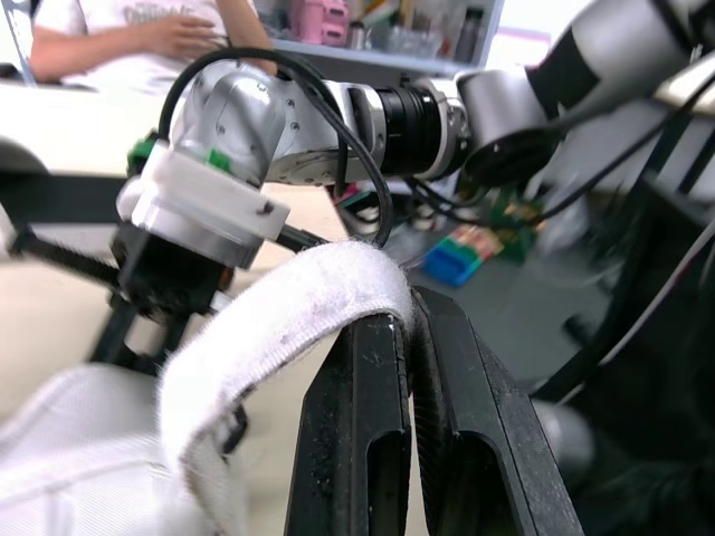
The picture puts the white strap at (279, 314) at a depth of 7.4 centimeters.
From the lens, point (194, 203) is about 16.3 centimeters away.
The depth of point (526, 158) is 31.5 centimeters.
